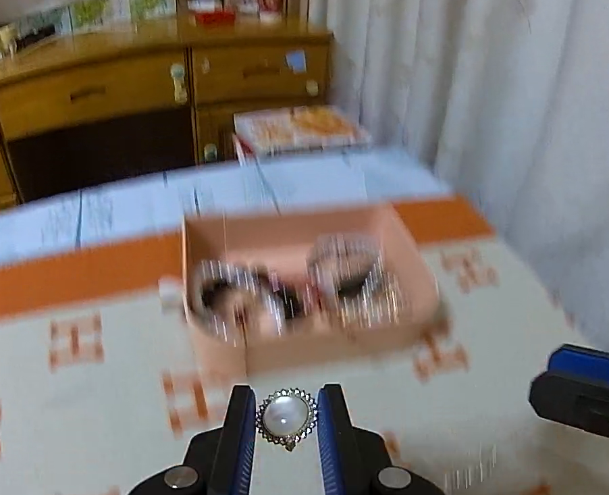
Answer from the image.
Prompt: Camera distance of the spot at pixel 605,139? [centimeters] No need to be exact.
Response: roughly 34 centimeters

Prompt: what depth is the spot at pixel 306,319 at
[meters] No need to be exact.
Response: roughly 0.30 meters

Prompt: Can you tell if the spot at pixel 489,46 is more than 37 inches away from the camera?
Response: no

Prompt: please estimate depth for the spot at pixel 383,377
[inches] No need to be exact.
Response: roughly 11 inches

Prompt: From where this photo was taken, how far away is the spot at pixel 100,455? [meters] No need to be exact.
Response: roughly 0.21 meters

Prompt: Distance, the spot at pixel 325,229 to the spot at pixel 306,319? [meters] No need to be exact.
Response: roughly 0.09 meters

